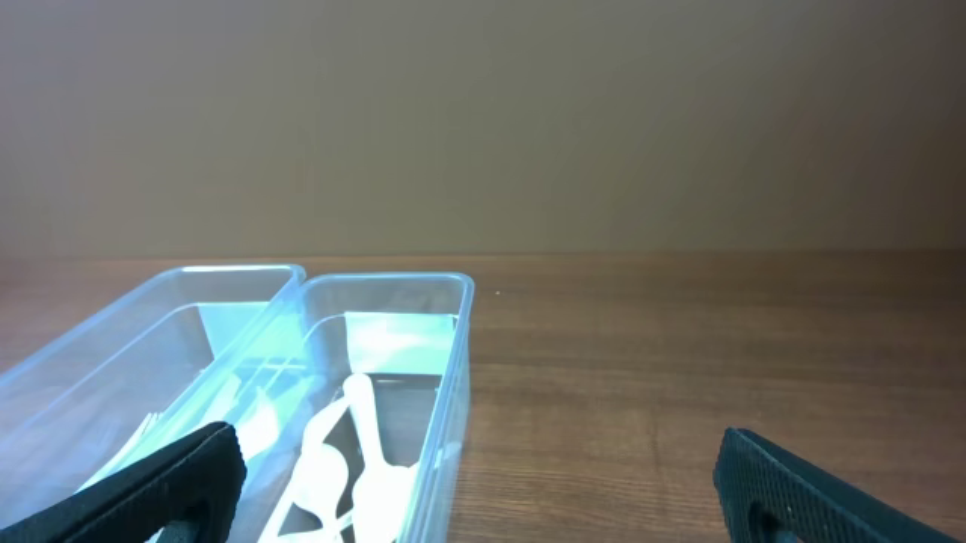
(1) So how far away from us is the white utensil handle near (356, 385) in this picture?
Solution: about 388 millimeters
(2) Please say whether the white utensil handle near (356, 385) lies to the right of the robot's hand. Reply YES or NO.
Solution: NO
